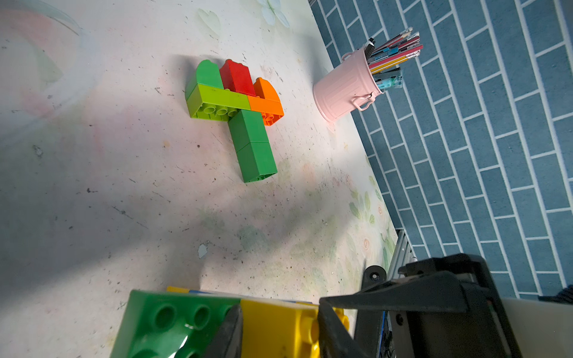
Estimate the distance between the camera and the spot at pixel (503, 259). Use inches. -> 21.5
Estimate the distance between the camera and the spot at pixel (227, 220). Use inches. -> 9.1
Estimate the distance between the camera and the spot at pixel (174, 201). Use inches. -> 7.7
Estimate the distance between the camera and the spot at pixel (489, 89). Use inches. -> 18.0
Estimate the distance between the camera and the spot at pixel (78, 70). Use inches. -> 6.5
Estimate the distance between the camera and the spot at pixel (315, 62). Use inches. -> 19.1
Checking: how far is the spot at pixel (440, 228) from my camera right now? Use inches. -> 24.0
